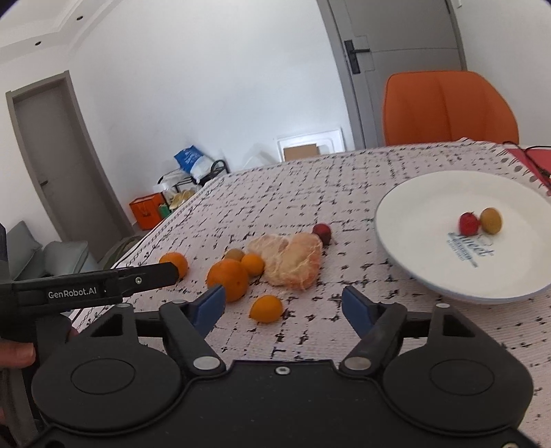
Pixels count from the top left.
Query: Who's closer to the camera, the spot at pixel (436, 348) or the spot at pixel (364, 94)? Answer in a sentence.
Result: The spot at pixel (436, 348) is the nearer one.
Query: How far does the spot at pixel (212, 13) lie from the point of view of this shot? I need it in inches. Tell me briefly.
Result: Looks like 51.6 in.
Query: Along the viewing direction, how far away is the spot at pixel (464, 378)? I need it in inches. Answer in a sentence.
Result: That's 1.7 in.
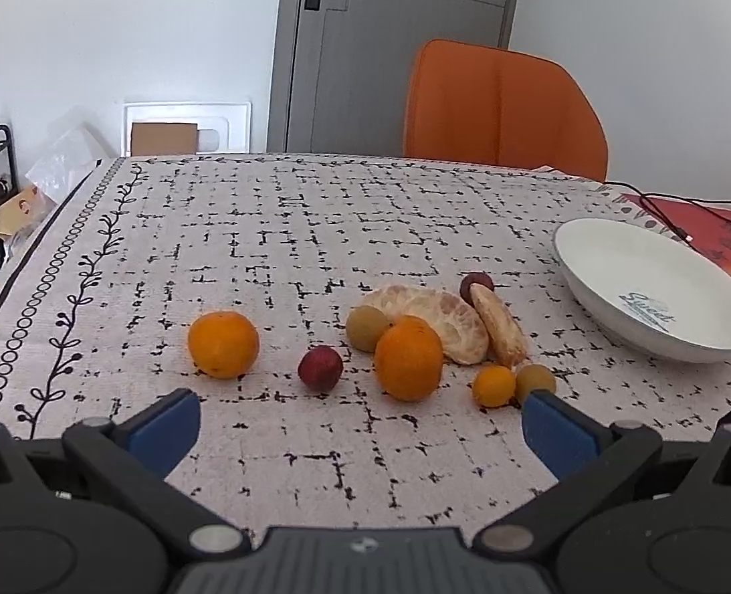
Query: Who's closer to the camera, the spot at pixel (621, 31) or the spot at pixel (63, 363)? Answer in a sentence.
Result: The spot at pixel (63, 363) is the nearer one.
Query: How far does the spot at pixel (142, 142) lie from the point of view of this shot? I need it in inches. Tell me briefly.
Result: Looks like 61.4 in.
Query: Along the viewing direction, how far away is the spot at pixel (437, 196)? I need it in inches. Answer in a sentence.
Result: That's 20.6 in.
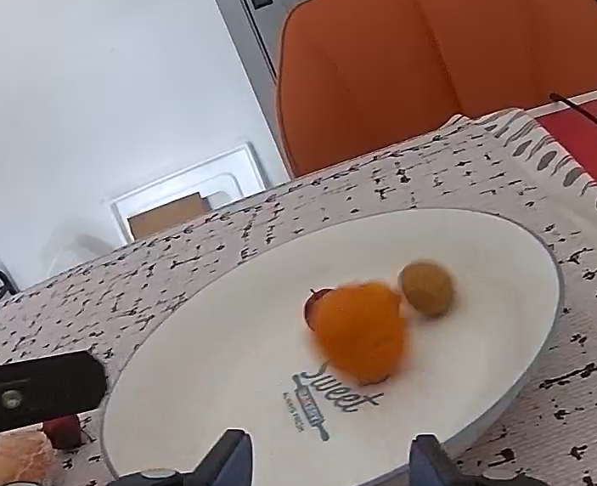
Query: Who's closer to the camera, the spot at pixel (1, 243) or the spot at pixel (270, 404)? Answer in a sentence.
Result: The spot at pixel (270, 404) is the nearer one.
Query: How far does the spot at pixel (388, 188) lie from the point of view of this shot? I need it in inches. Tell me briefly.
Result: Looks like 18.8 in.
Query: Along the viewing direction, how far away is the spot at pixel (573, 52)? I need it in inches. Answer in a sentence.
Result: That's 29.3 in.
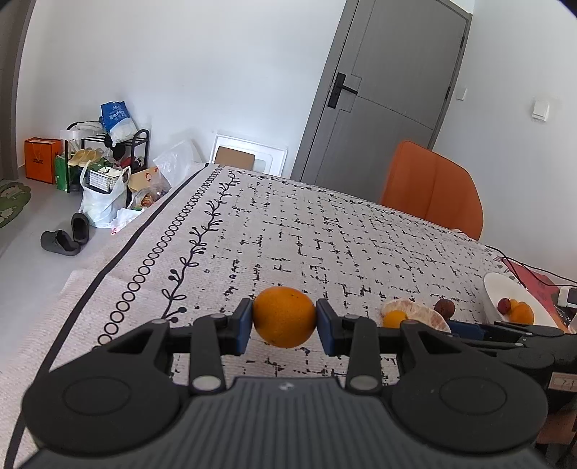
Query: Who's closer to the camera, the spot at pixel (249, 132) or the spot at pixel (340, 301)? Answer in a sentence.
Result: The spot at pixel (340, 301) is the nearer one.
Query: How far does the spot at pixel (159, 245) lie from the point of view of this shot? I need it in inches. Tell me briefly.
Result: Looks like 9.4 in.
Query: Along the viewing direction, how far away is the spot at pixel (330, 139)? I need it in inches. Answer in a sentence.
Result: That's 62.8 in.
